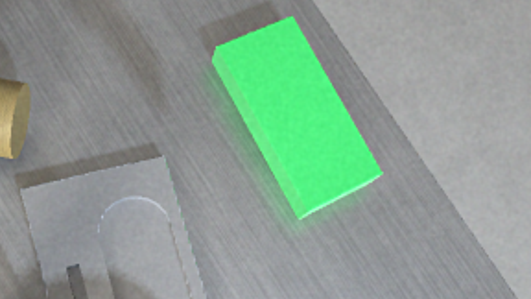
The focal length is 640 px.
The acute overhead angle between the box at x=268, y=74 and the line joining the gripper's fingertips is 62 degrees.
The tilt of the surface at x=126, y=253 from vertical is 90 degrees.
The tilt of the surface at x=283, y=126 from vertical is 90 degrees.
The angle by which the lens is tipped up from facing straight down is 23 degrees.
